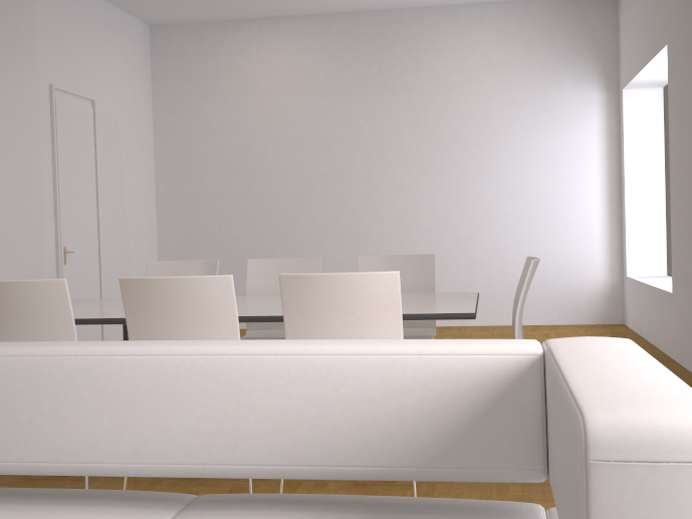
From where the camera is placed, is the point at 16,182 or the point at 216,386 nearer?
the point at 216,386

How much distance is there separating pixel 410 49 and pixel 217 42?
7.20 ft

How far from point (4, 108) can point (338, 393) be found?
5.82 meters

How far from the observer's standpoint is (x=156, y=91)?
10.2 meters

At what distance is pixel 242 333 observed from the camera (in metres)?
9.67

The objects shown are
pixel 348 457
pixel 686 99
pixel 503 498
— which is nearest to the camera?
pixel 348 457

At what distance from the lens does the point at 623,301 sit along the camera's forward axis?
31.1ft

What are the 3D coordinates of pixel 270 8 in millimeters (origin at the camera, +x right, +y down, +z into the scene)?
(-811, -2704, 9569)

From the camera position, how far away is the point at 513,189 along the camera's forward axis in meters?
9.62

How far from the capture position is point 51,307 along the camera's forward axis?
3.65 metres

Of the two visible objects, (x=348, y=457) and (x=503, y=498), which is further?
(x=503, y=498)

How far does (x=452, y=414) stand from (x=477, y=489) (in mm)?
2104

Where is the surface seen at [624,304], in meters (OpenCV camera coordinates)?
(2.96, 0.48, 9.48)

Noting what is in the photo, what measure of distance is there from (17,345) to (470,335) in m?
7.24

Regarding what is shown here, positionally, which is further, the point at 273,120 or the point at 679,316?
the point at 273,120

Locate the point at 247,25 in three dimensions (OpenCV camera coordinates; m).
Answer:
(-1.11, -2.64, 10.02)

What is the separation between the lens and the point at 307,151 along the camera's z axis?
996 cm

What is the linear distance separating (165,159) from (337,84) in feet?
7.11

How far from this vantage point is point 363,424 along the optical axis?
174cm

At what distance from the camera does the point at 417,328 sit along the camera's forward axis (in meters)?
5.38

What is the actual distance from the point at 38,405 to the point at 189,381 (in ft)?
1.08

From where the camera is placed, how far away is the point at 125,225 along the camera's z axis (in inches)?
370

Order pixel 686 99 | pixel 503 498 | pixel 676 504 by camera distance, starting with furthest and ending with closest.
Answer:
pixel 686 99 > pixel 503 498 > pixel 676 504
